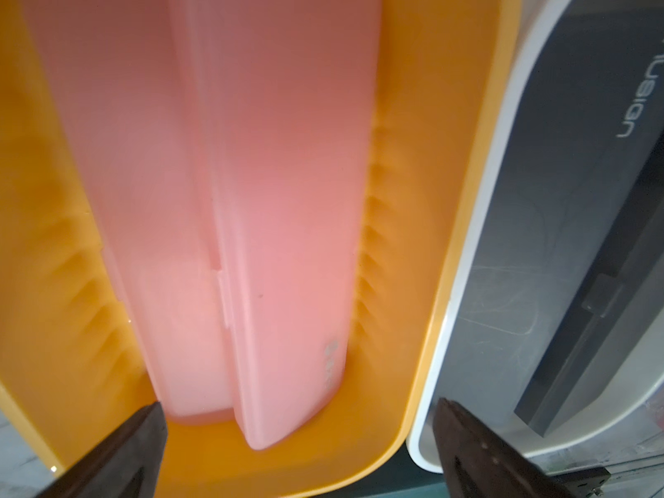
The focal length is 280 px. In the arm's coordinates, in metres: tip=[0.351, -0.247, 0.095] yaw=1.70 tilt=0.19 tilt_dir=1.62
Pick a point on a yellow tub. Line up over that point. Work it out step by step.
Yellow tub: at (6, 279)
Going straight down, the gripper lands at: (282, 325)
Gap right in the image ≈ -0.099 m
Gap up in the image ≈ 0.037 m
Image right, in the arm's axes = (cos(yaw), sin(yaw)) = (cos(1.70), sin(1.70)) = (-0.129, 0.992)
Image up, in the arm's axes = (-sin(yaw), cos(yaw)) = (-0.992, -0.129)
Move = gap right × image right + gap up × image up = -0.099 × (-0.129, 0.992) + 0.037 × (-0.992, -0.129) = (-0.024, -0.103) m
New position = tip + move = (0.351, -0.247) + (-0.024, -0.103) = (0.327, -0.350) m
Distance to move = √((-0.024)² + (-0.103)²) = 0.106 m
Already lined up (within 0.02 m)? 0.106 ≥ 0.02, so no
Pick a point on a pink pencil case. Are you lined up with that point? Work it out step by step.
Pink pencil case: at (178, 127)
Going straight down, the gripper lands at: (282, 325)
Gap right in the image ≈ -0.034 m
Gap up in the image ≈ 0.082 m
Image right, in the arm's axes = (cos(yaw), sin(yaw)) = (cos(1.70), sin(1.70)) = (-0.129, 0.992)
Image up, in the arm's axes = (-sin(yaw), cos(yaw)) = (-0.992, -0.129)
Move = gap right × image right + gap up × image up = -0.034 × (-0.129, 0.992) + 0.082 × (-0.992, -0.129) = (-0.077, -0.044) m
New position = tip + move = (0.351, -0.247) + (-0.077, -0.044) = (0.274, -0.291) m
Distance to move = √((-0.077)² + (-0.044)²) = 0.089 m
Lined up (within 0.02 m)? 0.089 ≥ 0.02, so no
